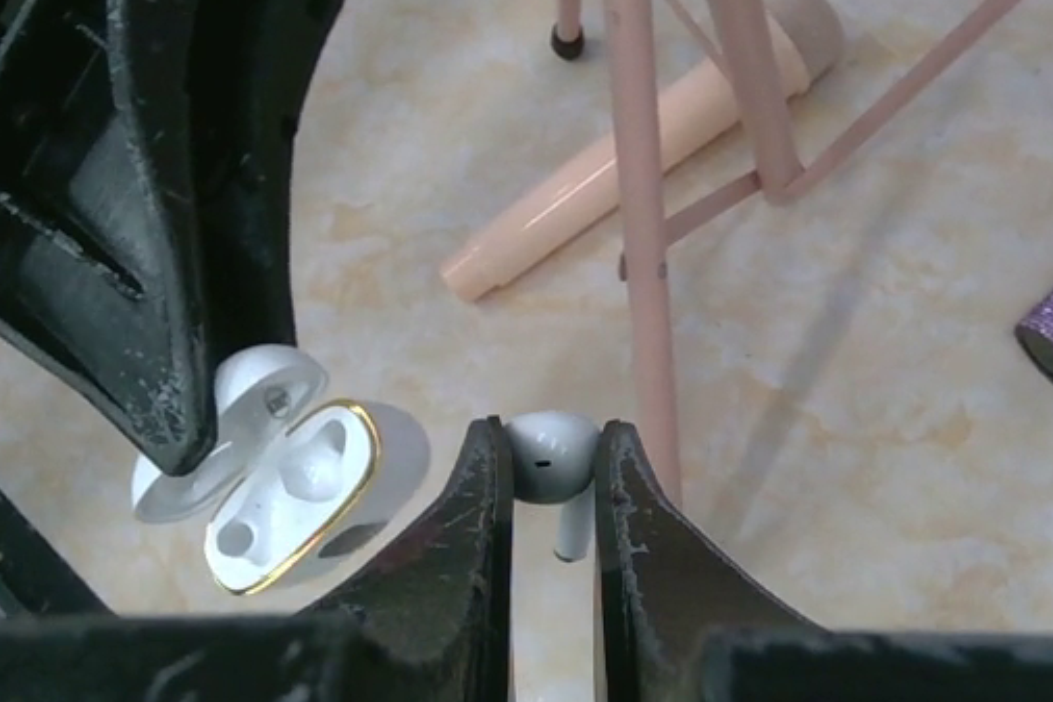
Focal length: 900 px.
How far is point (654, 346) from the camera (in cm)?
29.4
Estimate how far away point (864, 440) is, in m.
0.37
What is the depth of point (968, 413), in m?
0.36
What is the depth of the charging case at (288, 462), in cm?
20.3
